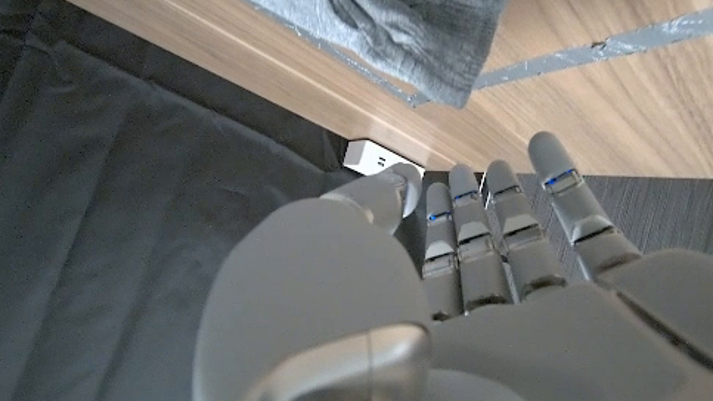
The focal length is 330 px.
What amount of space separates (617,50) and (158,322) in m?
0.589

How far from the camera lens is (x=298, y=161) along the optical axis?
23.10 inches

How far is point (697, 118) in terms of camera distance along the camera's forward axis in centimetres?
21.4

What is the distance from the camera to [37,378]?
43.8 cm

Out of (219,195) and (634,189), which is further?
(634,189)

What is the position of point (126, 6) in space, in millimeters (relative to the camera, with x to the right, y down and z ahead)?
(-248, -192, 405)

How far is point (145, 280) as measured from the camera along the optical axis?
48.6cm

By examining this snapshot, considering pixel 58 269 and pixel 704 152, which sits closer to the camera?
pixel 704 152

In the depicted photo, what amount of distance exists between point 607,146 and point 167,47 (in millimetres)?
546

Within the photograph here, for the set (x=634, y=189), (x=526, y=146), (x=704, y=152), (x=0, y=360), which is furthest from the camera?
(x=634, y=189)

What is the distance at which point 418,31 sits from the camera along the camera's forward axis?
6.74 inches

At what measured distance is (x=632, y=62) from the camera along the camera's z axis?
19.4cm

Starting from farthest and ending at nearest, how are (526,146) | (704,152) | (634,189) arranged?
1. (634,189)
2. (526,146)
3. (704,152)

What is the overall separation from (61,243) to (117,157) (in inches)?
4.68

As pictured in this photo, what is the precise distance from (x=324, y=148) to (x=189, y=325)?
0.339 metres

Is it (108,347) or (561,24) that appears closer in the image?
(561,24)

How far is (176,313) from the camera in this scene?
502 millimetres

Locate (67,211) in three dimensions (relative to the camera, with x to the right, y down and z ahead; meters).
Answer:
(-0.358, 0.016, 0.449)

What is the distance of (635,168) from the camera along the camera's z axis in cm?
31.9

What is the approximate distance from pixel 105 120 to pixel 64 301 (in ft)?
0.719

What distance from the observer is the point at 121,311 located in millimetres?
474

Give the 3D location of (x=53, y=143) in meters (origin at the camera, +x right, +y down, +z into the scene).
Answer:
(-0.362, -0.060, 0.444)

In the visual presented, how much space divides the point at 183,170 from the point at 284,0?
0.378 meters
